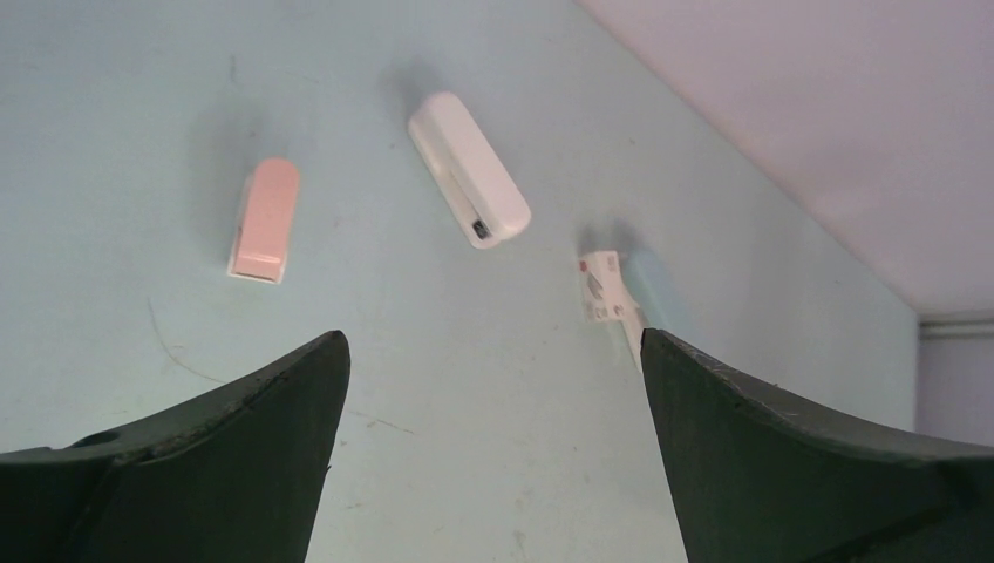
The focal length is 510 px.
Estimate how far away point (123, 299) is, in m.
0.254
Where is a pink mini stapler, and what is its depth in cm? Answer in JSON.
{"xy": [257, 263], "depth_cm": 26.2}
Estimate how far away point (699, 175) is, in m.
0.511
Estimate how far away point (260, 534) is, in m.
0.095
